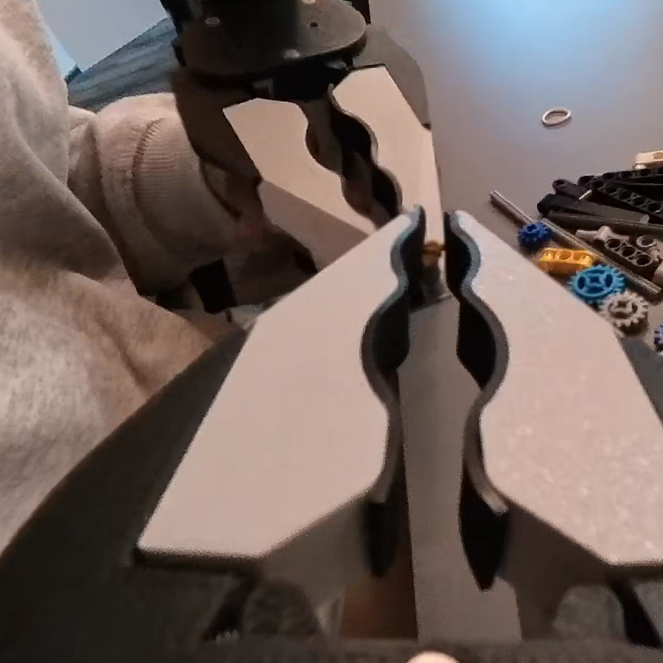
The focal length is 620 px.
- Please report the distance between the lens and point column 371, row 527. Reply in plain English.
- Point column 371, row 527 has a depth from the camera of 0.074 m.
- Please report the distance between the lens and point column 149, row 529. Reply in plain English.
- Point column 149, row 529 has a depth from the camera of 0.074 m.
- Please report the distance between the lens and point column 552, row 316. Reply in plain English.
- Point column 552, row 316 has a depth from the camera of 0.093 m.
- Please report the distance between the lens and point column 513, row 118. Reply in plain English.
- Point column 513, row 118 has a depth from the camera of 0.344 m.
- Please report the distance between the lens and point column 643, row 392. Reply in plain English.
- Point column 643, row 392 has a depth from the camera of 0.079 m.
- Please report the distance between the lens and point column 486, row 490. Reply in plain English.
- Point column 486, row 490 has a depth from the camera of 0.072 m.
